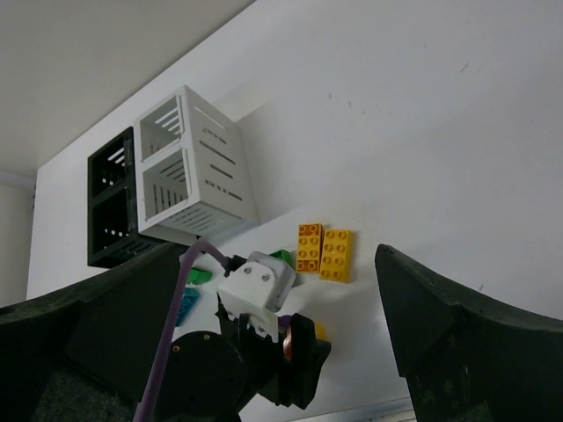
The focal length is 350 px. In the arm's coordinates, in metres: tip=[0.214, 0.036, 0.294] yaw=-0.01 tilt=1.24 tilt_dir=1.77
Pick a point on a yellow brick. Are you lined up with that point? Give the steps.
Yellow brick: pixel (339, 241)
Going straight down, the gripper lands at: (416, 295)
Gap right in the picture ≈ -0.081 m
Gap up in the picture ≈ 0.065 m
Picture right, in the arm's axes = (cos(yaw), sin(yaw)) = (cos(-0.01), sin(-0.01)) = (1.000, -0.010)
Picture up, in the arm's axes = (-sin(yaw), cos(yaw)) = (0.010, 1.000)
Move = gap right * picture right + gap up * picture up = -0.081 * (1.000, -0.010) + 0.065 * (0.010, 1.000) = (-0.080, 0.066) m
Target = tip + move = (0.214, 0.036) + (-0.080, 0.066) = (0.134, 0.102) m
Length of the move = sqrt((-0.080)^2 + 0.066^2) = 0.104 m
Lined up (within 0.02 m)? 0.104 >= 0.02, so no
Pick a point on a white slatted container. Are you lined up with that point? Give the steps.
White slatted container: pixel (194, 186)
Going straight down, the gripper lands at: (416, 295)
Gap right in the picture ≈ -0.215 m
Gap up in the picture ≈ 0.124 m
Picture right, in the arm's axes = (cos(yaw), sin(yaw)) = (cos(-0.01), sin(-0.01)) = (1.000, -0.010)
Picture up, in the arm's axes = (-sin(yaw), cos(yaw)) = (0.010, 1.000)
Move = gap right * picture right + gap up * picture up = -0.215 * (1.000, -0.010) + 0.124 * (0.010, 1.000) = (-0.214, 0.126) m
Target = tip + move = (0.214, 0.036) + (-0.214, 0.126) = (0.000, 0.162) m
Length of the move = sqrt((-0.214)^2 + 0.126^2) = 0.248 m
Lined up (within 0.02 m)? 0.248 >= 0.02, so no
